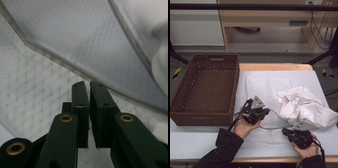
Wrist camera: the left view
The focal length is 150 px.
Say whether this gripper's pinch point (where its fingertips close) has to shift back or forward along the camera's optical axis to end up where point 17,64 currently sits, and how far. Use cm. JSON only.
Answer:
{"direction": "forward", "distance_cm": 3.7}

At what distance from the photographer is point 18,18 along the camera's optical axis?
0.614 feet

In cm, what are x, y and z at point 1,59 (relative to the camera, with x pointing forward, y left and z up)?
(15.6, 8.8, 2.6)

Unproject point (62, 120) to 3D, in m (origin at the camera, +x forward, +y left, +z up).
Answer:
(0.070, 0.010, -0.017)

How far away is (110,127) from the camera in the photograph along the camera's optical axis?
0.078 meters

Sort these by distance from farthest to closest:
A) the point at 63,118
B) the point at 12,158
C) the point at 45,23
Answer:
the point at 45,23 → the point at 63,118 → the point at 12,158

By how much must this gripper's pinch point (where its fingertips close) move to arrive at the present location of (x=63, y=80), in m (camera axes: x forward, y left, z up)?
(0.026, 0.021, 0.009)

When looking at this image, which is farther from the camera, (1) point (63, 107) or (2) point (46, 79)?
(2) point (46, 79)

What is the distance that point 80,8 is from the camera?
0.200 metres

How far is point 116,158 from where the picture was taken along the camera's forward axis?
7.1 centimetres

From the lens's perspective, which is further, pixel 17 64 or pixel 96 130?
pixel 17 64

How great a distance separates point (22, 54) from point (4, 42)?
2.8 centimetres

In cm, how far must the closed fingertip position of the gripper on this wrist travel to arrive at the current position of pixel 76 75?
3.6

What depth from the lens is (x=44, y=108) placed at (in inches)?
4.78

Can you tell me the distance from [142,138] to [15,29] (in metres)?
0.170

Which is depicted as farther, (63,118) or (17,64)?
(17,64)

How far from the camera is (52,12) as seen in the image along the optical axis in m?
0.195

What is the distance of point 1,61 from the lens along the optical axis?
15.6cm

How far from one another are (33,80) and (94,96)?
2.75 inches

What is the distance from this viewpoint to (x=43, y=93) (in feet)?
0.424

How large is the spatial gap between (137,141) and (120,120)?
0.014 m

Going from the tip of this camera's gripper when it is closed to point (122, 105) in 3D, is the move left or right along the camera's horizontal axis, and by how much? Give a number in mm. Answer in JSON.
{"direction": "right", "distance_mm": 33}

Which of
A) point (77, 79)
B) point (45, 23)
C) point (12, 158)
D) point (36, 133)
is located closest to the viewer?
point (12, 158)

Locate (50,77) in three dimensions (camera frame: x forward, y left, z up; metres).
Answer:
(0.139, 0.031, 0.006)

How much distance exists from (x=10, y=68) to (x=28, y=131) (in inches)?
2.83

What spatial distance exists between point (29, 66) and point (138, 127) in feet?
0.383

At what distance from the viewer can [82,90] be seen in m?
0.098
